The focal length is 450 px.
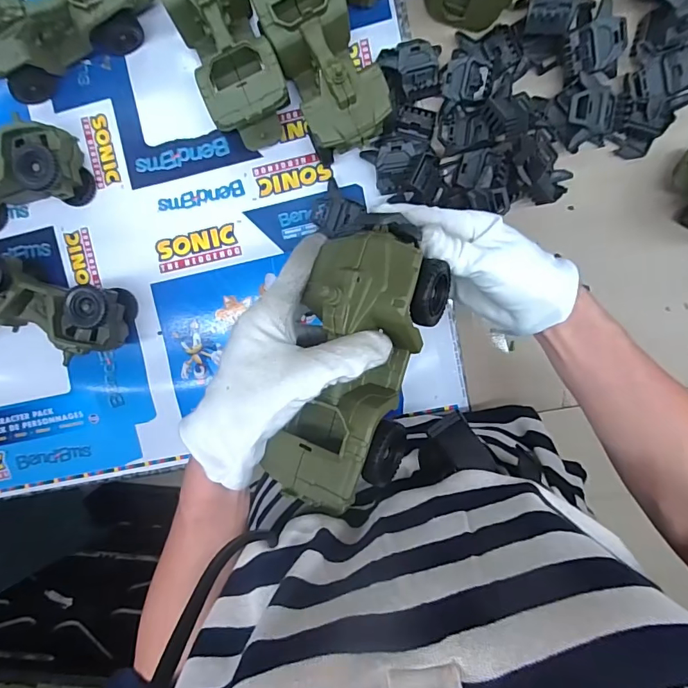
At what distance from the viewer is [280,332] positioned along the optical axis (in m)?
0.292

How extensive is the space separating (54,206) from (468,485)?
52.3 centimetres

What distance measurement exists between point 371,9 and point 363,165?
0.159 meters

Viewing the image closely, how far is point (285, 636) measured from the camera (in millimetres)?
210

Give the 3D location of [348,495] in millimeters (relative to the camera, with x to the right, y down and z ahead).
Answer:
(1, 92, 273)

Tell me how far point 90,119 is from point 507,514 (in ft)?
1.841

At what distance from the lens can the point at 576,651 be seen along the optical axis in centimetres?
17.6

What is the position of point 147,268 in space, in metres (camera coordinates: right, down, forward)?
(-0.228, -0.086, 0.505)

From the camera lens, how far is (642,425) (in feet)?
1.075

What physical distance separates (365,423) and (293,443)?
0.052 m

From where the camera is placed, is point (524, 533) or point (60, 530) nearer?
point (524, 533)

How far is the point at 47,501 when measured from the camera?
2.656ft

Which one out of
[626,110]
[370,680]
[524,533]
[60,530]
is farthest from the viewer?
[60,530]

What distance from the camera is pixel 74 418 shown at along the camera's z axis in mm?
522

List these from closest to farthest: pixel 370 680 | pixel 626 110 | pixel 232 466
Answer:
pixel 370 680, pixel 232 466, pixel 626 110

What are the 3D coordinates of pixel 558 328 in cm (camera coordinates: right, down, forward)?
(15.2, -1.0, 34.7)

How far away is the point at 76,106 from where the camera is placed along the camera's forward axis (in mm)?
498

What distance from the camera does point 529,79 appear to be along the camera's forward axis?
49.2cm

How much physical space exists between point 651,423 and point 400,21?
1.472 feet

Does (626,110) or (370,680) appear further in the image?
(626,110)

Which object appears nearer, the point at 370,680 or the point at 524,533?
the point at 370,680

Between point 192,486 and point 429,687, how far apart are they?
17.6cm

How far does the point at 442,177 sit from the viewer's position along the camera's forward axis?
1.633ft
